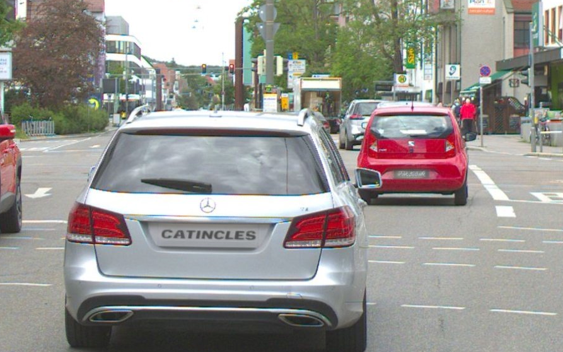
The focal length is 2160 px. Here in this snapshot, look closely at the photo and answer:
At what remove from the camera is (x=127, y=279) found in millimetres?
11937

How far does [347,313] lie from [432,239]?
1247 centimetres

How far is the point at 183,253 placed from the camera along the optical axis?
39.1ft

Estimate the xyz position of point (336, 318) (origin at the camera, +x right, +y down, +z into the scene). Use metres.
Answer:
(0.30, 0.78, 11.86)

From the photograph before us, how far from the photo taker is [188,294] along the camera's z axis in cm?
1188

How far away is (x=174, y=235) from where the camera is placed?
11945mm

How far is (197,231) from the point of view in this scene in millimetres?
11921

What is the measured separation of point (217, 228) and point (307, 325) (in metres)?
0.72

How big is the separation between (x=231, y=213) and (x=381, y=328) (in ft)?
10.7

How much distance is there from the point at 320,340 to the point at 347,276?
385 mm

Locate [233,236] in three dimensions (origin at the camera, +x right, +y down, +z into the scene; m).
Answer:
(-0.27, 0.33, 11.95)

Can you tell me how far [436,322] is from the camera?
15.5m

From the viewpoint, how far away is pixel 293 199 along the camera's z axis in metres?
12.0

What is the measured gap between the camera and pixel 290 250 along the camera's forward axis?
11879mm

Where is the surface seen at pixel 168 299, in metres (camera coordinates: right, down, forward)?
(-0.62, 0.67, 11.85)

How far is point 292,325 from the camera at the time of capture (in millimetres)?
11848

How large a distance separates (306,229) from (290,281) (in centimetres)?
30
